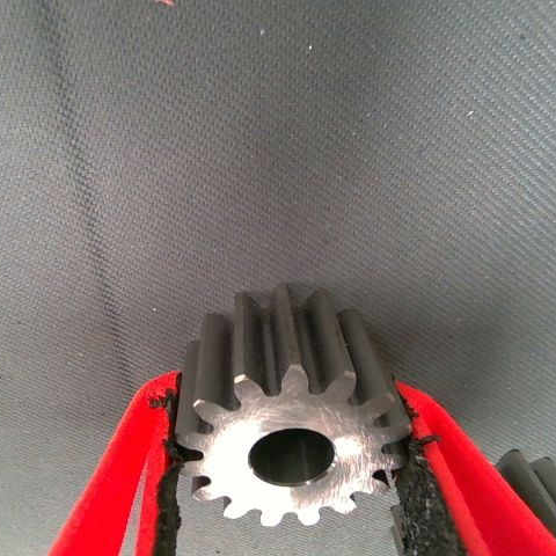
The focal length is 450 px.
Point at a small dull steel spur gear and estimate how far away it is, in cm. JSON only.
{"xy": [293, 423], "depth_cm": 7.5}
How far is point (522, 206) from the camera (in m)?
0.08
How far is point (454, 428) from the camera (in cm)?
7.4
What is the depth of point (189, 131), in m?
0.07
